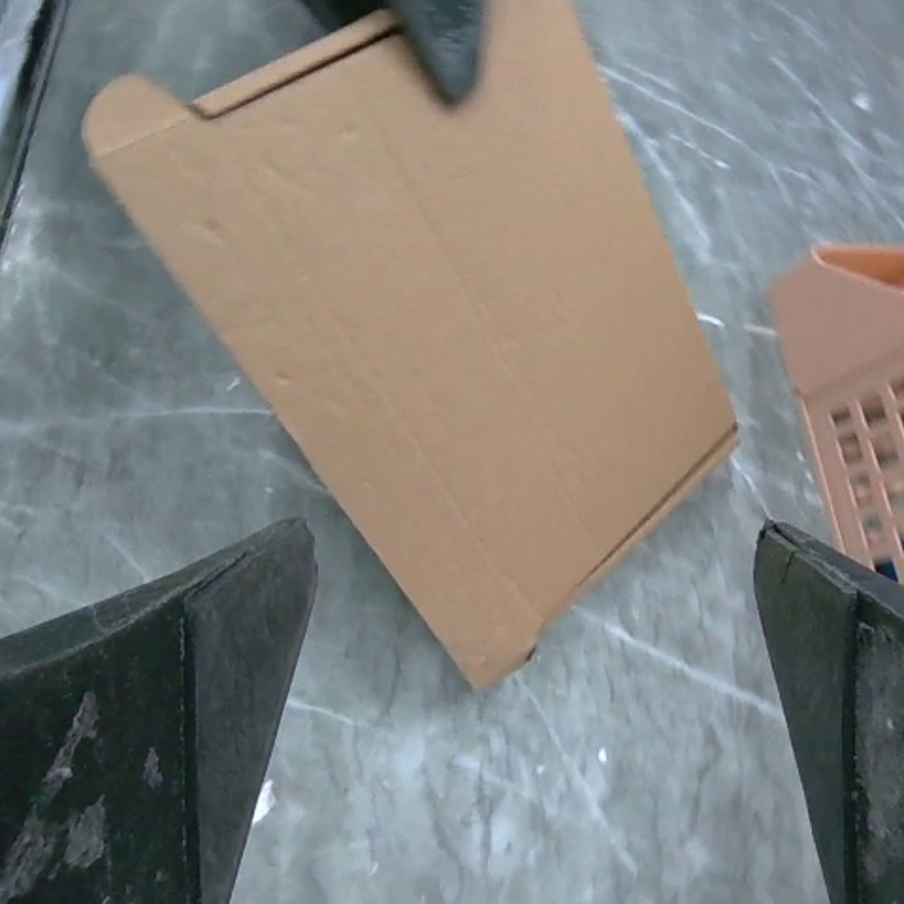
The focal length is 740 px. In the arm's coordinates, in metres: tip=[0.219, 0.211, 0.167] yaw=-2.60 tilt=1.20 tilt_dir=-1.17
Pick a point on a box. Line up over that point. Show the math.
Box: at (445, 290)
Going straight down, the gripper lands at: (445, 581)
Offset right in the image ≈ -0.011 m
Offset up in the image ≈ 0.086 m
Image right, in the arm's axes = (cos(yaw), sin(yaw)) = (cos(-2.60), sin(-2.60)) = (-0.857, -0.516)
Image up, in the arm's axes = (-sin(yaw), cos(yaw)) = (0.516, -0.857)
Move = offset right · image right + offset up · image up = -0.011 · (-0.857, -0.516) + 0.086 · (0.516, -0.857) = (0.054, -0.068) m
Target = tip + move = (0.219, 0.211) + (0.054, -0.068) = (0.273, 0.143) m
Distance to move = √(0.054² + (-0.068)²) = 0.087 m
Lined up already (within 0.02 m)? 0.087 ≥ 0.02, so no
